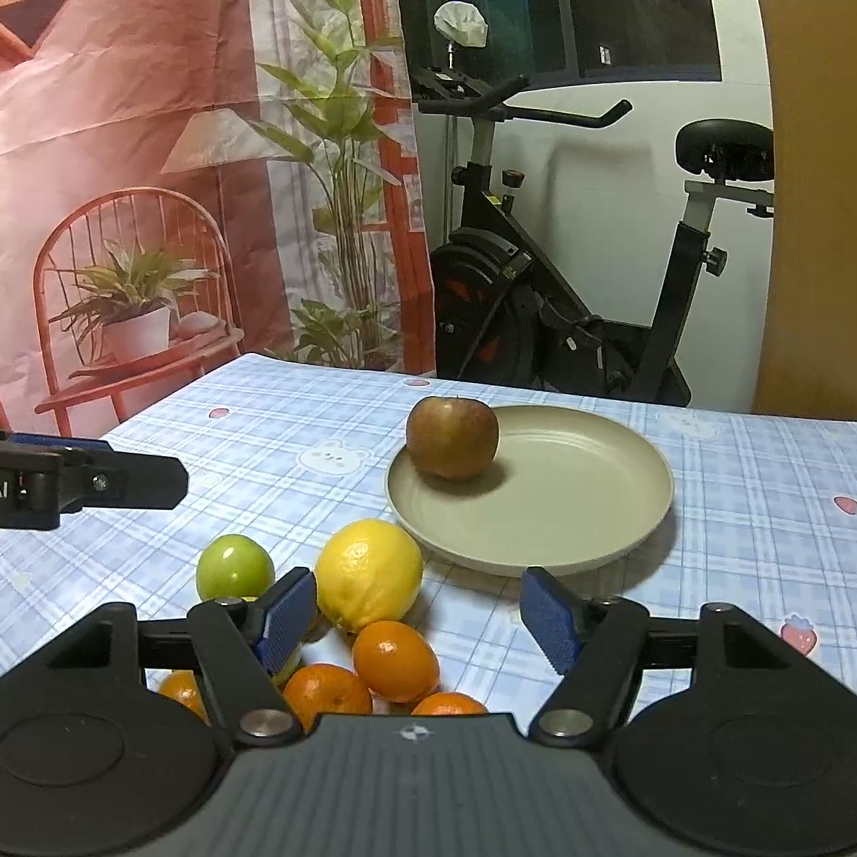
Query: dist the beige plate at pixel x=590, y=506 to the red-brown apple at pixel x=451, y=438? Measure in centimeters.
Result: It comes to 10.2 cm.
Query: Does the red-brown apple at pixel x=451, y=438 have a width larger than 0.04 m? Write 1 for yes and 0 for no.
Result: 1
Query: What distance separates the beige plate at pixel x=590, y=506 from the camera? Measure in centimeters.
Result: 32.1 cm.
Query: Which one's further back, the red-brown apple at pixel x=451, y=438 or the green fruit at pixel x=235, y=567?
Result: It's the red-brown apple.
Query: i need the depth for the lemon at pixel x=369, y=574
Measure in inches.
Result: Somewhere near 9.3 in.
